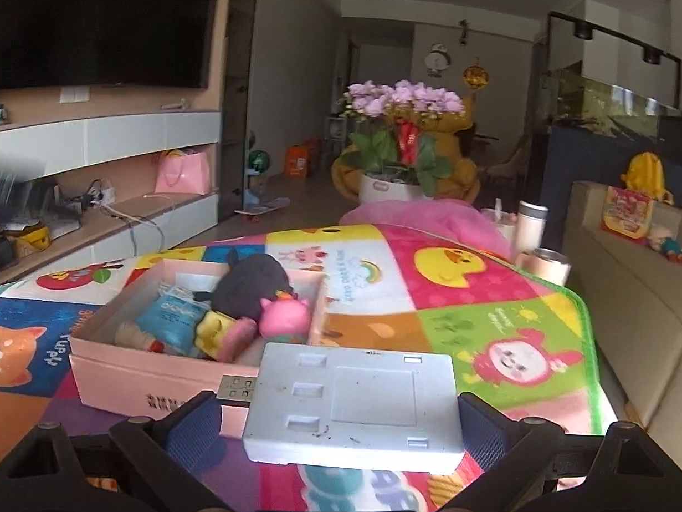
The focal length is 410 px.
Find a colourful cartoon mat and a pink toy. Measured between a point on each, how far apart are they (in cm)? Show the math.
Colourful cartoon mat: pixel (468, 308), depth ~ 53.8 cm
Pink toy: pixel (286, 319), depth ~ 36.3 cm
Difference across the image ~ 22.3 cm
Depth difference = 53.8 - 36.3 = 17.5 cm
Distance = sqrt(difference across the image**2 + depth difference**2) = sqrt(22.3**2 + 17.5**2) = 28.3 cm
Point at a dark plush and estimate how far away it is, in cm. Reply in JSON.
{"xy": [250, 286], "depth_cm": 37.7}
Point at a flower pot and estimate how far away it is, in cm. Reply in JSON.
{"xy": [396, 186], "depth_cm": 124.6}
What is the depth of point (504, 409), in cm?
38.0
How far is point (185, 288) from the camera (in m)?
0.444
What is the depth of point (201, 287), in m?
0.442
